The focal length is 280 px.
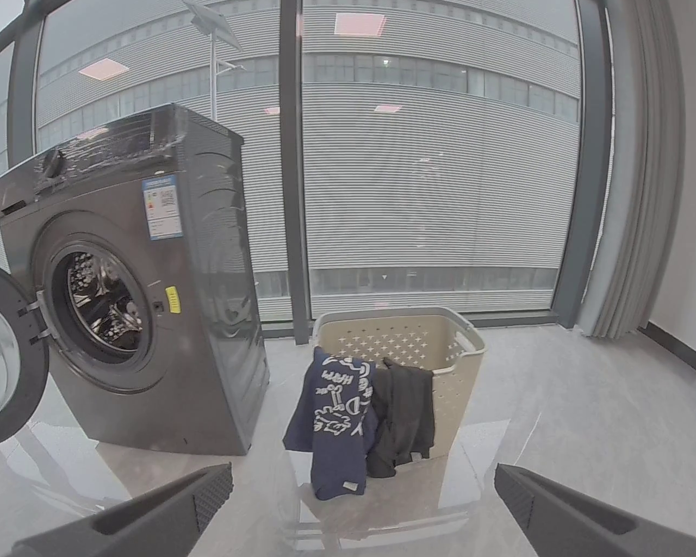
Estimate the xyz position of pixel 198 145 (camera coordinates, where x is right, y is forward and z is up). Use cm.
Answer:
(-29.1, 50.6, 27.0)

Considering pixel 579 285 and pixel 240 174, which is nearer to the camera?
pixel 240 174

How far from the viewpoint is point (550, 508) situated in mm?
51

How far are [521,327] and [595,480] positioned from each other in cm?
99.4

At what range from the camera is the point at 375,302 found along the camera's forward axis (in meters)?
1.402

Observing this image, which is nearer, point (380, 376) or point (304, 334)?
point (380, 376)

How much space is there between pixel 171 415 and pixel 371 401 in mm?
515

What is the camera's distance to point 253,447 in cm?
69.2

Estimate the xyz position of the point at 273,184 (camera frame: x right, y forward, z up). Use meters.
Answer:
(-0.308, 1.162, 0.400)

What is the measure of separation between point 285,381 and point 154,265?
0.674m

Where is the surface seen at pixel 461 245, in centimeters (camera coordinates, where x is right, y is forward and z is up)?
(55.6, 134.6, 17.6)

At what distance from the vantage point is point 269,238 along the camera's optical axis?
1235mm

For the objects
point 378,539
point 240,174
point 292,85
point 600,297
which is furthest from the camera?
point 600,297

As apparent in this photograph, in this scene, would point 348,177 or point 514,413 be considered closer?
point 514,413

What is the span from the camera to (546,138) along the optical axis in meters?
1.192

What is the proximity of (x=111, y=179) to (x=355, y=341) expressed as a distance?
2.216 feet

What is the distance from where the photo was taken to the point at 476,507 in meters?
0.490

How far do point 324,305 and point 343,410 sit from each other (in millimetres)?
913

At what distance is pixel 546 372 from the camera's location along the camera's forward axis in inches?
38.79

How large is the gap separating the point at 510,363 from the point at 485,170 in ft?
2.929

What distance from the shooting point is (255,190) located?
1.167 m

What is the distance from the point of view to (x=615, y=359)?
1.028 metres

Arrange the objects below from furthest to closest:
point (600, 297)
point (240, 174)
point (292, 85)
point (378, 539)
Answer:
point (600, 297) → point (292, 85) → point (240, 174) → point (378, 539)
